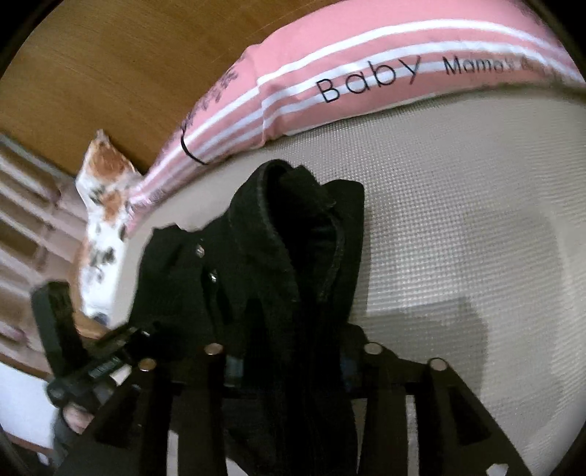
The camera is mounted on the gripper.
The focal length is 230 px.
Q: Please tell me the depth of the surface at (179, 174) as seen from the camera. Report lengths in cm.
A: 30.6 centimetres
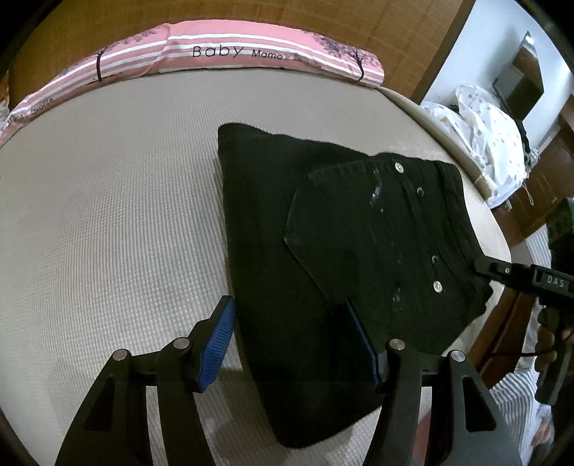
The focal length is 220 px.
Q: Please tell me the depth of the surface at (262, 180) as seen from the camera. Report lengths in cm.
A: 13.8 centimetres
